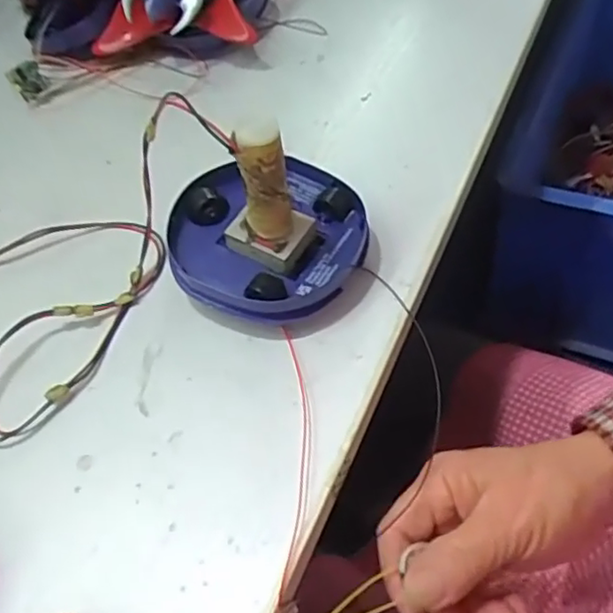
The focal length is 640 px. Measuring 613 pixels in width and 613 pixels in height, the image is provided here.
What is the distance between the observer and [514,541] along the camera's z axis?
0.277 m

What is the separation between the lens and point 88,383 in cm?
33.9

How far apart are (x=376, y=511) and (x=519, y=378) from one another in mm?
168

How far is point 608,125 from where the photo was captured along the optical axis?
33.10 inches

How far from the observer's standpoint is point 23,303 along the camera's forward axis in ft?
1.291

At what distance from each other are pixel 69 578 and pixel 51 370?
0.113 metres

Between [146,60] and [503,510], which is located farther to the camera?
[146,60]

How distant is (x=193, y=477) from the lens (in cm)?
30.2

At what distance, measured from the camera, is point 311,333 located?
34.2cm

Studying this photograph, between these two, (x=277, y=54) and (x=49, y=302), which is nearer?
(x=49, y=302)

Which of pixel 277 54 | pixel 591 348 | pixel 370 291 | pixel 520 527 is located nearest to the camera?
pixel 520 527

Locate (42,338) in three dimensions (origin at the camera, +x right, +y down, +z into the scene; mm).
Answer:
(-147, 18, 354)

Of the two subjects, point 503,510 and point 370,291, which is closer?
point 503,510

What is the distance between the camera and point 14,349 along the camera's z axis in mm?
347

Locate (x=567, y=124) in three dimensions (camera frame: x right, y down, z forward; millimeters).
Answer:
(341, -238, 829)

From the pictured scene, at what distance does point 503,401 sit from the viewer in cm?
52.7

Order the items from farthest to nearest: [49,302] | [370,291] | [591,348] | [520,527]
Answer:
1. [591,348]
2. [49,302]
3. [370,291]
4. [520,527]

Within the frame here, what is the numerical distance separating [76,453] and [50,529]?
3.7cm

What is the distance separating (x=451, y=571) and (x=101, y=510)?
16.1 cm

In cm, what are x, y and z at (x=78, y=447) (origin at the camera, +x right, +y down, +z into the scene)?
(-11.4, 7.0, 31.6)

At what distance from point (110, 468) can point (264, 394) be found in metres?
0.083

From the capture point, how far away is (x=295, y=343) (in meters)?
0.341

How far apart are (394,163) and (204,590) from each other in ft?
3.011
